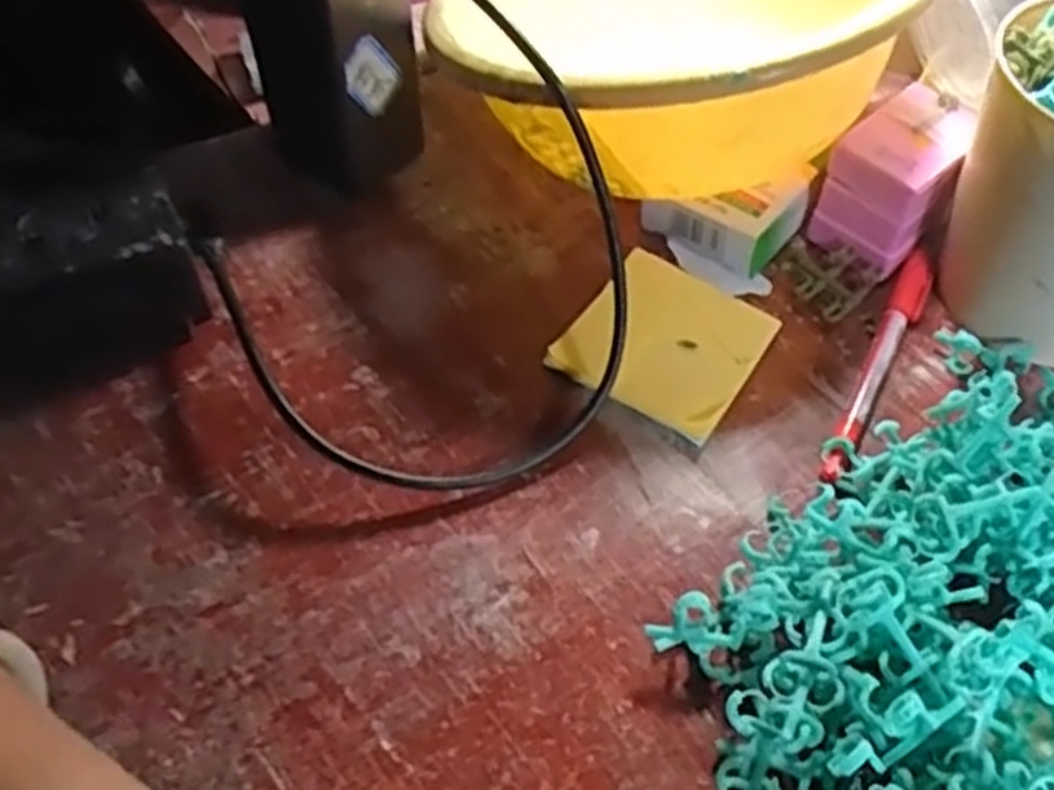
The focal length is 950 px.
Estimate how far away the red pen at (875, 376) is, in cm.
39.9
